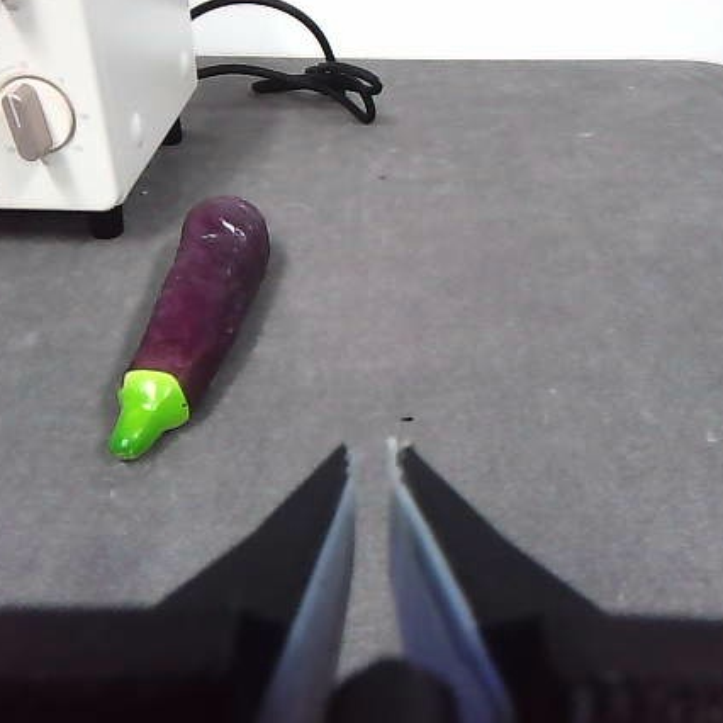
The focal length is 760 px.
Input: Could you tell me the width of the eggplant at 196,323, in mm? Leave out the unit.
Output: 34
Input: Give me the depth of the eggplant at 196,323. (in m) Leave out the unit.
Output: 0.314
